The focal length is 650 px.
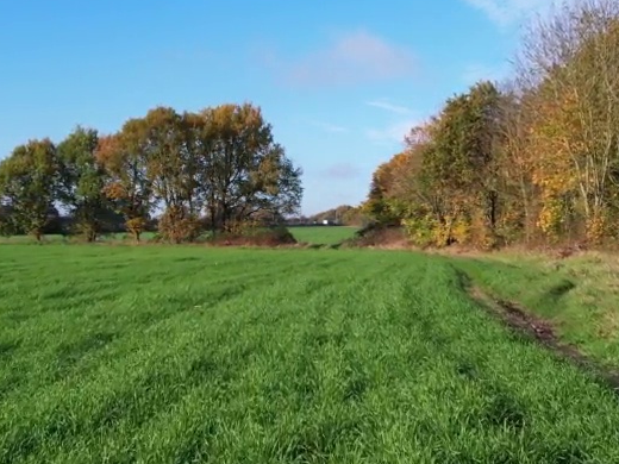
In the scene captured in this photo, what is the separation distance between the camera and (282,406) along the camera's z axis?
6274 millimetres

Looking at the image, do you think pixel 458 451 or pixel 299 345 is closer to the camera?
pixel 458 451

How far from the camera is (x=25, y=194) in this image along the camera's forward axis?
73.2 meters

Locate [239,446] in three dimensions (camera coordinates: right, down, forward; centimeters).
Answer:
(-53, 165, 500)

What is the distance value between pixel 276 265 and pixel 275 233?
3688 cm

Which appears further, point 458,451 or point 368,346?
point 368,346

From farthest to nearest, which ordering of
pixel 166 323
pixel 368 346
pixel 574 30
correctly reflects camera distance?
1. pixel 574 30
2. pixel 166 323
3. pixel 368 346

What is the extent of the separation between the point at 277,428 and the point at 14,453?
2032 millimetres

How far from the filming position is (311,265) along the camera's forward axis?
32.3m

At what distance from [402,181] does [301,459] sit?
182 feet

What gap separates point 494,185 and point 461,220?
5.52 meters

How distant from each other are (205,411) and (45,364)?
3581mm

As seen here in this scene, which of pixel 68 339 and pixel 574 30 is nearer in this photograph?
pixel 68 339

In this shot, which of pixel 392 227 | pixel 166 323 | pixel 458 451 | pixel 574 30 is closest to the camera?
pixel 458 451

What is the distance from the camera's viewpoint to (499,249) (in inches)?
1808

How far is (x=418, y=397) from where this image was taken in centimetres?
639

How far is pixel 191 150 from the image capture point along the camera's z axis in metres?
68.3

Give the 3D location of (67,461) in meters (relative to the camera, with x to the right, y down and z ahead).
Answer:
(-1.73, 1.64, 4.66)

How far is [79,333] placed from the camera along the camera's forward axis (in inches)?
431

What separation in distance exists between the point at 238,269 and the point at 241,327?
1751cm

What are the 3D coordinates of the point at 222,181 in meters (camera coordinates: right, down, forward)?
(-9.31, -5.39, 70.07)

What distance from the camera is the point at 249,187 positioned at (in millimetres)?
70403

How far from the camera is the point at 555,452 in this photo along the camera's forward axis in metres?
4.91
